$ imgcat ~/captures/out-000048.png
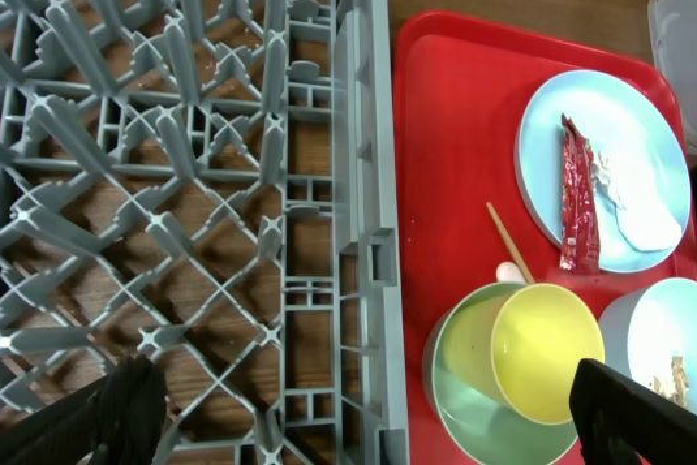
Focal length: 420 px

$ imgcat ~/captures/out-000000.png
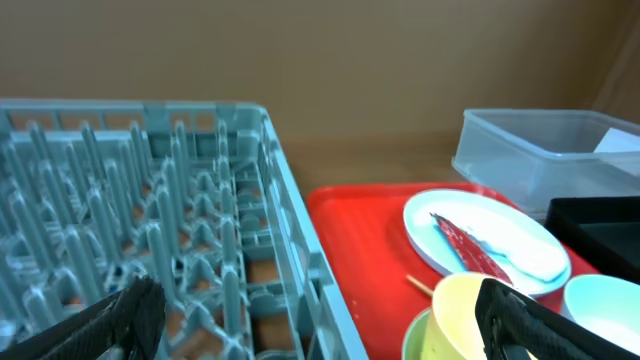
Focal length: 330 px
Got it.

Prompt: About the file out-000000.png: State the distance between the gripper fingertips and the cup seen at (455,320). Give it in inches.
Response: approx. 6.2 inches

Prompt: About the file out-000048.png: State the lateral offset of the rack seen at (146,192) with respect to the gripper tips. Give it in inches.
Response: left by 5.2 inches

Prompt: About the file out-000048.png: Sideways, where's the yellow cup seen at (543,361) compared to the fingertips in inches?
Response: right by 4.1 inches

